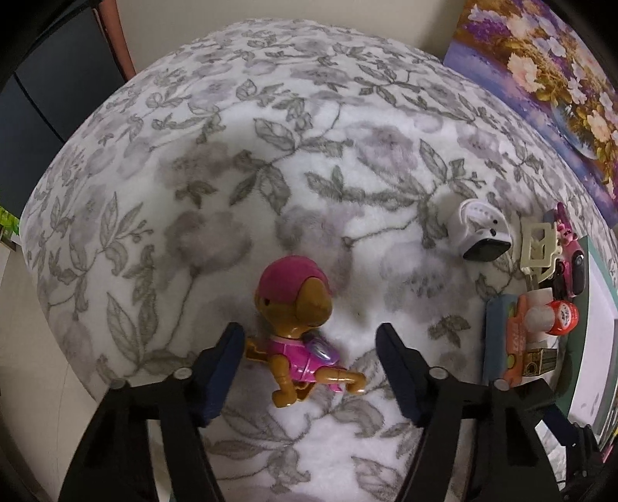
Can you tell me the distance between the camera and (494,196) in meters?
0.170

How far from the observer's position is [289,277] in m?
0.107

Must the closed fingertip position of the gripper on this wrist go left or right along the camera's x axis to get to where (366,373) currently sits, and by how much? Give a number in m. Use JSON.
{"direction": "right", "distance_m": 0.035}

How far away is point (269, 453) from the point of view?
0.359 feet

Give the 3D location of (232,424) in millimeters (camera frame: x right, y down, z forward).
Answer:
(-46, 96, 115)

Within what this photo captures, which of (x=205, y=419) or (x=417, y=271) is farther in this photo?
(x=417, y=271)

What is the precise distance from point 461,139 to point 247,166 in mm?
221

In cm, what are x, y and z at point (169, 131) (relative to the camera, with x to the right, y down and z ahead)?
(-14.1, -13.7, 18.3)

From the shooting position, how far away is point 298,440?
4.46 inches

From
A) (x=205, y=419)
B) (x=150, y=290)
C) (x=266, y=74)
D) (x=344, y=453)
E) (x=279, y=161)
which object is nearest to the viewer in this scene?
(x=205, y=419)

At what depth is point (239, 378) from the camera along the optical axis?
0.124 m

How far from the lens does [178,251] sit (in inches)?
5.73

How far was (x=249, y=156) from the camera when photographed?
0.556 ft

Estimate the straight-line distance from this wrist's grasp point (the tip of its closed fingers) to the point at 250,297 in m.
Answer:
0.038

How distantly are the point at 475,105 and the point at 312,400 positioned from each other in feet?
1.347

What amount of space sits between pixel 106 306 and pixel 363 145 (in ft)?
0.804

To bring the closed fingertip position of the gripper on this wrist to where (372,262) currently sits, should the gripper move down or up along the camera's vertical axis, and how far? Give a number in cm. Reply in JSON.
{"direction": "up", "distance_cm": 3.7}

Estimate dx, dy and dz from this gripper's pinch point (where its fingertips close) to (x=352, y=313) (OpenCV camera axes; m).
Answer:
(0.026, -0.006, 0.007)

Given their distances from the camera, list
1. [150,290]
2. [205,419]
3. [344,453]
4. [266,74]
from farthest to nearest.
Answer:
[266,74] → [150,290] → [344,453] → [205,419]

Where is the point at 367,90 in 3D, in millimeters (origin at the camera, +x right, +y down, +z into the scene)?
(67, -197, 207)

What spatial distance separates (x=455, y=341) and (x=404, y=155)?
15.4cm

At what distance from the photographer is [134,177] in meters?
0.166

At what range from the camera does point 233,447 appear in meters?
0.109

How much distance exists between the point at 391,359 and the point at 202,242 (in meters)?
0.133

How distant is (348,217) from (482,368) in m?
0.149

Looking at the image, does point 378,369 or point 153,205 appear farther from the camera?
point 153,205
